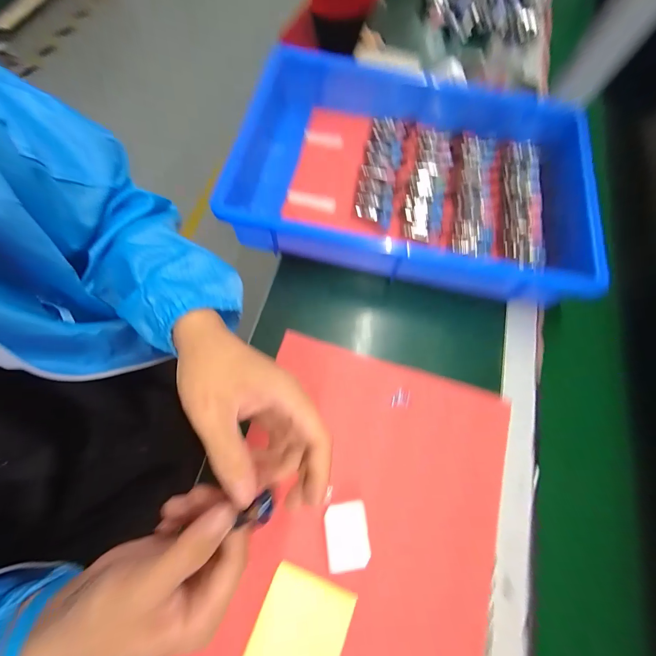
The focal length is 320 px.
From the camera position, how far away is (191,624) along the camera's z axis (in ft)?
0.617

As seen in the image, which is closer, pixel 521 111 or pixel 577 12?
pixel 521 111

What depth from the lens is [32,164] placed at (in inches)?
8.62

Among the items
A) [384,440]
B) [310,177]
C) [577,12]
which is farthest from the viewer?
[577,12]

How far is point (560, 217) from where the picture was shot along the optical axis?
40.5 cm

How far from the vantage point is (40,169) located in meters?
0.227

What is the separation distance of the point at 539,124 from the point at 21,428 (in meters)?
0.665

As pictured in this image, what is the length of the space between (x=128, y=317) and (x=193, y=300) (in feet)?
0.217

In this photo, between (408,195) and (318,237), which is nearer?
(318,237)

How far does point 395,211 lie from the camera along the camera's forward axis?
41.8cm

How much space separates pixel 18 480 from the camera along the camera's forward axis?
253 millimetres

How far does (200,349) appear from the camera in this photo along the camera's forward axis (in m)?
0.223

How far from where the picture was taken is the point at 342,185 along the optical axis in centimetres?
46.0

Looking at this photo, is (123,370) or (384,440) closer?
(123,370)

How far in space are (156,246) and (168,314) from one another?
2.99 inches

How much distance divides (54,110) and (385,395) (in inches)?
15.61

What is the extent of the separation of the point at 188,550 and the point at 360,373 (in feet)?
0.749

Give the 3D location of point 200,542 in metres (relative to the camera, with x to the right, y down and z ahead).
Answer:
(-0.076, 0.129, 0.190)

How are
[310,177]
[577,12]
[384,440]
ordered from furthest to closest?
[577,12] → [310,177] → [384,440]

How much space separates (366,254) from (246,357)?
202mm

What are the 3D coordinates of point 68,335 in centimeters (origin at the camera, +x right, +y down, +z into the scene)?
(-20.2, 0.6, 24.6)

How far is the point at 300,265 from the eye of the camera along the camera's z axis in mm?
426

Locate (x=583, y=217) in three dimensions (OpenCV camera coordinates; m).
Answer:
(0.307, -0.133, 0.381)
